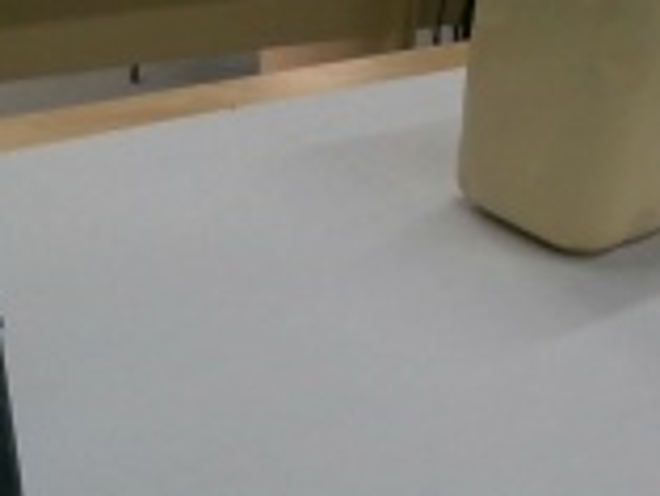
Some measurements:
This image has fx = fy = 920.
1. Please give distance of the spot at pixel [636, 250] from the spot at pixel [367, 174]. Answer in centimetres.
12.9 centimetres
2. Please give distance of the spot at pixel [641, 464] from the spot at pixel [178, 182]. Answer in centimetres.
24.5 centimetres
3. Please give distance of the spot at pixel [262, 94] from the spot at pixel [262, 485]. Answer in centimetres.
38.6 centimetres
